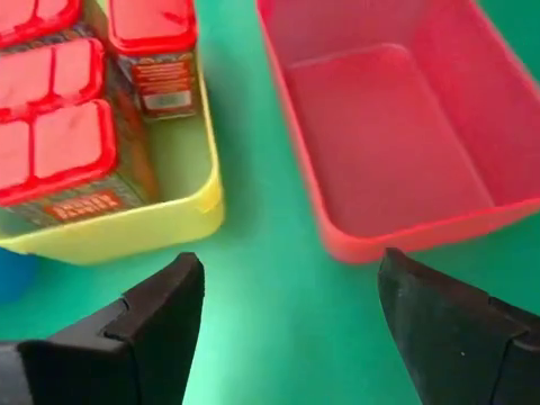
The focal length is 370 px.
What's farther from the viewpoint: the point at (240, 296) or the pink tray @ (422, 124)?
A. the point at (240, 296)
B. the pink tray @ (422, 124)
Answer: B.
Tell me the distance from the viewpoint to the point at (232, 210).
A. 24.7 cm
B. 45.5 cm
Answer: A.
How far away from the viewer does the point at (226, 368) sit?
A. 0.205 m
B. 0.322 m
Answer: A.
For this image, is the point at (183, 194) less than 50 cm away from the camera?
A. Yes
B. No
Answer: A.
